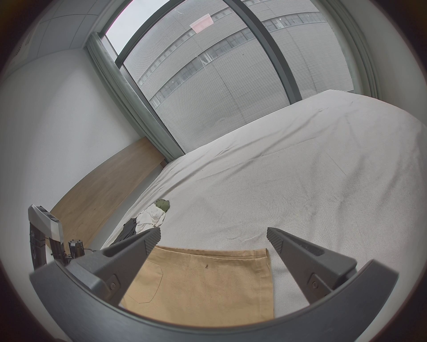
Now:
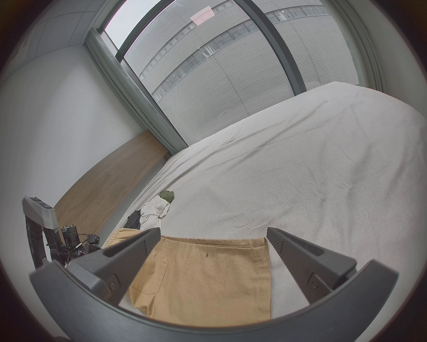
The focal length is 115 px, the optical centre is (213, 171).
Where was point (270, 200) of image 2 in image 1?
[262, 213]
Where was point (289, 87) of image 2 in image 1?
[285, 95]
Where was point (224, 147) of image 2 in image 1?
[220, 157]
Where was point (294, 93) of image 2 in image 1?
[290, 102]
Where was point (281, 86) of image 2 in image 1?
[278, 95]
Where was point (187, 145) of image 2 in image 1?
[184, 152]
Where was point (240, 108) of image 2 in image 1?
[236, 116]
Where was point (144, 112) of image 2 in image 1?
[142, 119]
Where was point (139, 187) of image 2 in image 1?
[136, 194]
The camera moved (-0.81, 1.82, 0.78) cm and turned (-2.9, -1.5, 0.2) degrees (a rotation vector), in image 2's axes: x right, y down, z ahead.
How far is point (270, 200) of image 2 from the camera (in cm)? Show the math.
Match in image 1: (262, 213)
Lens distortion: too large to triangulate
Estimated depth ≈ 24.1 cm
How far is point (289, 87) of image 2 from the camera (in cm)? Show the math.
Match in image 1: (285, 95)
Lens distortion: too large to triangulate
Estimated depth ≈ 79.6 cm
